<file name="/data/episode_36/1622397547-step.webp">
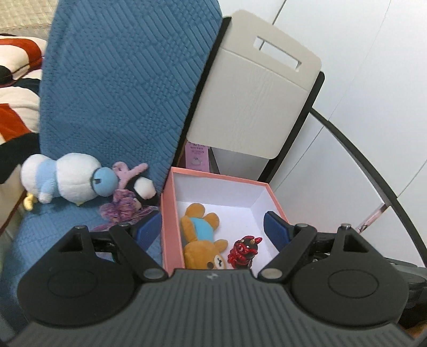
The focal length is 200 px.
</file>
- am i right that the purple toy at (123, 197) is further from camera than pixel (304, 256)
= yes
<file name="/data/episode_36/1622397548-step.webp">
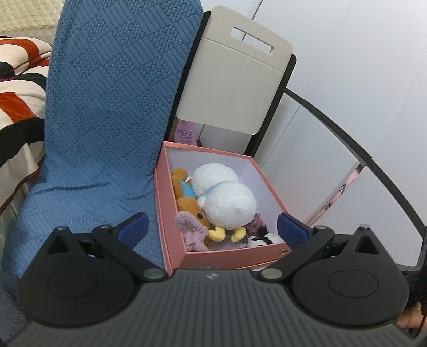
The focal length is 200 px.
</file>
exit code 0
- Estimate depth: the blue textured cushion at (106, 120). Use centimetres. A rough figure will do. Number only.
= 47
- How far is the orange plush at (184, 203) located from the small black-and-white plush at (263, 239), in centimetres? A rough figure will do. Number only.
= 22
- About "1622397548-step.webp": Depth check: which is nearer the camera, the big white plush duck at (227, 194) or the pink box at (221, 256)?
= pink box
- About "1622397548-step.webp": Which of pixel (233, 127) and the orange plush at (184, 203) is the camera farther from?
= pixel (233, 127)
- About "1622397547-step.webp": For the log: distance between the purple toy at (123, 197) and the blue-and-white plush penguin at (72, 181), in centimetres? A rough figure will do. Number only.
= 14
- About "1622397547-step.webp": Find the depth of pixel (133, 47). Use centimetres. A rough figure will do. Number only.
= 33
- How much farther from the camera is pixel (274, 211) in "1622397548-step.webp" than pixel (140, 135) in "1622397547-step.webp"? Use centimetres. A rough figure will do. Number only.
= 10
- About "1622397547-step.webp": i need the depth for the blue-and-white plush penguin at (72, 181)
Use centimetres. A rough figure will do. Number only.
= 36
